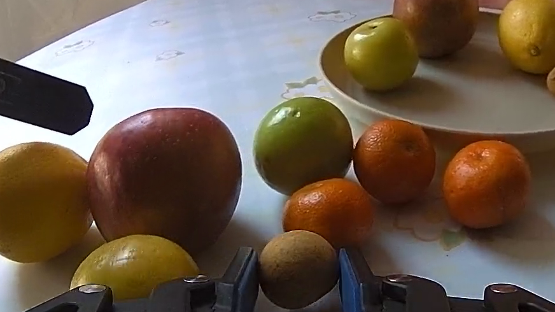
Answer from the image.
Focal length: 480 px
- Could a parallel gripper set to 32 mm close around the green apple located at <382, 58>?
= Nope
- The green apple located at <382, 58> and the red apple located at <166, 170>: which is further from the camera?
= green apple
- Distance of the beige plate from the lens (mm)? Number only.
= 286
